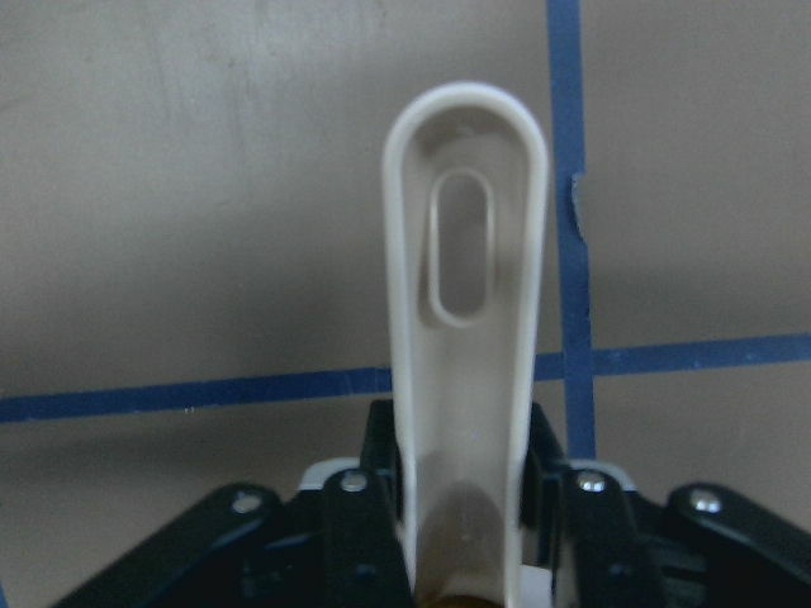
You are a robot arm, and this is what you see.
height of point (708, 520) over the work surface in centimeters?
10.5 cm
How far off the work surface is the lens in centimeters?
19.9 cm
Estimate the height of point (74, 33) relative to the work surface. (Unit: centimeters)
0.0 cm
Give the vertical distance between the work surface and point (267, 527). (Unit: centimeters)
10.9 cm
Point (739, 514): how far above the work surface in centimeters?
10.3 cm
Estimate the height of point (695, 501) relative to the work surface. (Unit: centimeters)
10.1 cm
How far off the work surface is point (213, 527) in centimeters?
11.4 cm
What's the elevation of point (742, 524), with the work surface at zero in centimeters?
10.6 cm
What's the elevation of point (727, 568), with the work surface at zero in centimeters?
10.7 cm
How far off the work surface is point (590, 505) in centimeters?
10.5 cm
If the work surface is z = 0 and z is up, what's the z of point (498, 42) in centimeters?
0.0 cm
